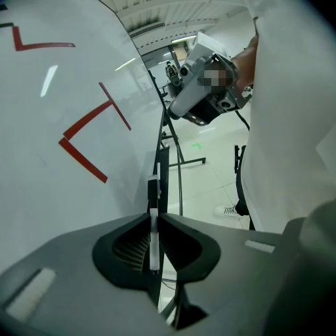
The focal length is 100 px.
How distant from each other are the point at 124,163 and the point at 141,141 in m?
0.108

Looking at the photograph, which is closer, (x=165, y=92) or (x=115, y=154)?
(x=115, y=154)

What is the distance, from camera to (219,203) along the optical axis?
36.01 inches

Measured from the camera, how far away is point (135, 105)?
0.260 metres

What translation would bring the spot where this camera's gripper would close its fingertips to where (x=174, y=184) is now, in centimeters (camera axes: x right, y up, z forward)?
(9.2, -14.5, 108.9)

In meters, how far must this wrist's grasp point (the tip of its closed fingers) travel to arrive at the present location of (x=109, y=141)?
0.134

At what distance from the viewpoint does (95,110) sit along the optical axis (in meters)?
0.118

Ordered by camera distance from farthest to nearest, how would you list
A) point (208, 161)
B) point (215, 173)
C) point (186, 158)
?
point (186, 158) > point (208, 161) > point (215, 173)

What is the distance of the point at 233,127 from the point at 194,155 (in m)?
1.110

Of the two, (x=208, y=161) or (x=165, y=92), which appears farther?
(x=165, y=92)

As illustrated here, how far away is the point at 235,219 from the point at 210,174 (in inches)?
22.03

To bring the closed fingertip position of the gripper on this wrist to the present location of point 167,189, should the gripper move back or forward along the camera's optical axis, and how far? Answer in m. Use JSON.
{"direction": "forward", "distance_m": 0.148}

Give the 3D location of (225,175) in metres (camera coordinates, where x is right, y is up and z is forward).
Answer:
(0.686, -0.090, 1.102)

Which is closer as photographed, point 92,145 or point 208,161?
point 92,145

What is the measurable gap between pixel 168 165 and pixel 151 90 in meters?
0.491

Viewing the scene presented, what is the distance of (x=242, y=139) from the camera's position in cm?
144.1

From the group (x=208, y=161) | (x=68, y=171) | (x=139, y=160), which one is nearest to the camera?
(x=68, y=171)

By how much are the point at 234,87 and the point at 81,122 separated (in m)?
0.258

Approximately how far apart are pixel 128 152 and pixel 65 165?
0.415 ft

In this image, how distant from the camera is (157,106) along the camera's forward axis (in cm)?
53.2

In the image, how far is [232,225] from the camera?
0.734 metres

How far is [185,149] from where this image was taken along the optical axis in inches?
64.53

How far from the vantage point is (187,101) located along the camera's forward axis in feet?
0.417

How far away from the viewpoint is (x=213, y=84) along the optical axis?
12.4 cm

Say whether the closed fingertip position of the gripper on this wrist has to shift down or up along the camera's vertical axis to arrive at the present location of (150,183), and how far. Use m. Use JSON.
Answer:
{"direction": "up", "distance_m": 0.031}

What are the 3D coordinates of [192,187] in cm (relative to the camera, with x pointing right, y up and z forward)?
(28.2, -22.7, 111.3)

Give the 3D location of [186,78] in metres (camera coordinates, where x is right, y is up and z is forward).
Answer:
(0.043, 0.185, 0.163)
